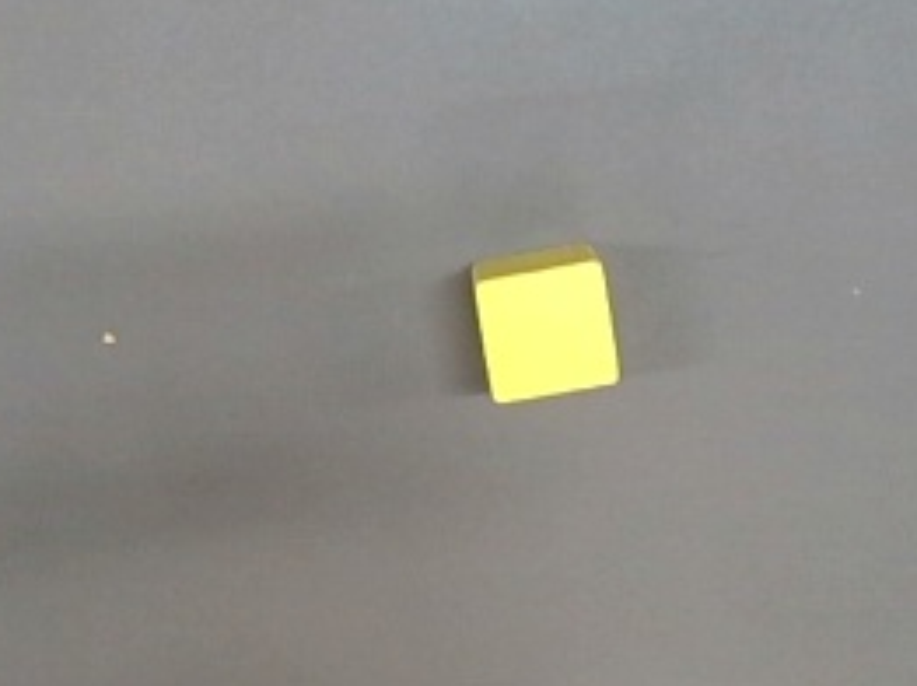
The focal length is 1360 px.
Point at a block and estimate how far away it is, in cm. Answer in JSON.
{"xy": [540, 330], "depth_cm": 54.1}
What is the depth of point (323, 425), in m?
0.59
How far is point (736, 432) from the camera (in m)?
0.58
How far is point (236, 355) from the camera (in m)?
0.58
